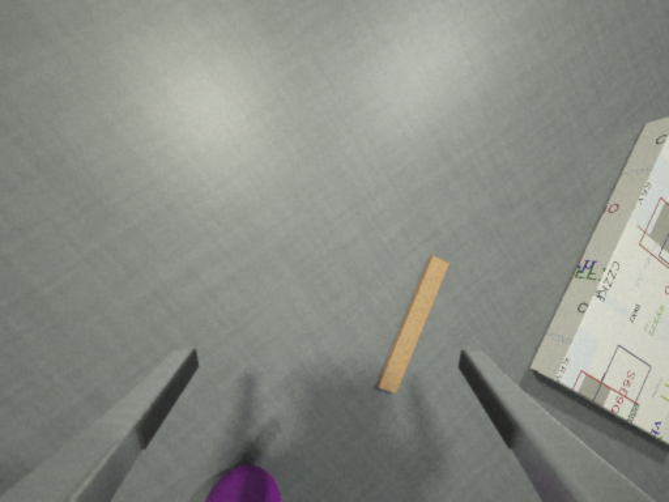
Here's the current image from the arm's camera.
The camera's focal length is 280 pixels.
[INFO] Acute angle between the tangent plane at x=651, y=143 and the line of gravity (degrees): 0
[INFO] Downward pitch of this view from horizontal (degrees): 76
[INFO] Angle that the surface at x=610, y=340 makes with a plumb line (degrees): 90
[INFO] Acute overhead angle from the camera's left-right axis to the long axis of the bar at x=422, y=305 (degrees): 66
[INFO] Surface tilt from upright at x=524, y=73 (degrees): 90
